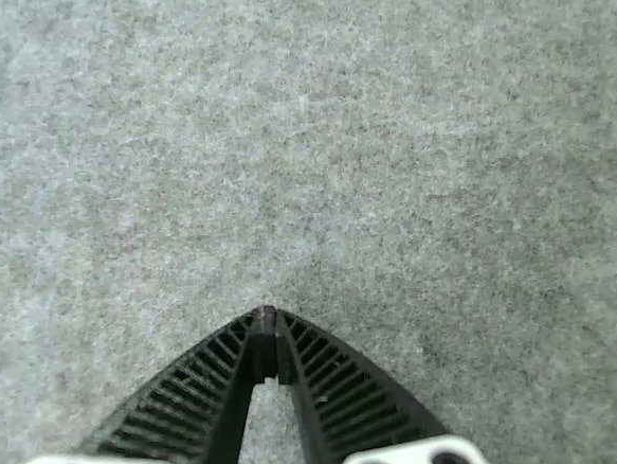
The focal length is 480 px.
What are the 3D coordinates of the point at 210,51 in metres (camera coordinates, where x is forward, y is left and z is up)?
(0.147, 0.030, 0.055)

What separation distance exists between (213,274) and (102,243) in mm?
35

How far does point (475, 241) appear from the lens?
0.437 ft

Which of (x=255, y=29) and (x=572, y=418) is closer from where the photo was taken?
(x=572, y=418)

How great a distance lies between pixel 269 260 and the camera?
0.452 ft

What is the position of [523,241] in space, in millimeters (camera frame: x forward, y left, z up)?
(132, -58, -2)

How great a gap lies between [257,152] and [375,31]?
5.0 centimetres

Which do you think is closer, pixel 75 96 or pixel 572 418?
pixel 572 418

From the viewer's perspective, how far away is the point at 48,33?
152mm

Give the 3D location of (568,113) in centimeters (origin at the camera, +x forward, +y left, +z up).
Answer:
(13.5, -7.2, 3.3)

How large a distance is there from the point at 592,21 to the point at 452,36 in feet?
0.128

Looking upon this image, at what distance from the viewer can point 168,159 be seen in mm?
144

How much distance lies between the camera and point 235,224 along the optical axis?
140 millimetres

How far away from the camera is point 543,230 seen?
0.433 feet

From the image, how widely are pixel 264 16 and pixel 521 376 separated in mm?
125

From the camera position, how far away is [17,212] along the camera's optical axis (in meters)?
0.146

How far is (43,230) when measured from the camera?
0.145 metres

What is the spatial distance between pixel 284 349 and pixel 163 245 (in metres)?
0.054

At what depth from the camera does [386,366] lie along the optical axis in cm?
13.1

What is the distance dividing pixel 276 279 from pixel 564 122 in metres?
0.091
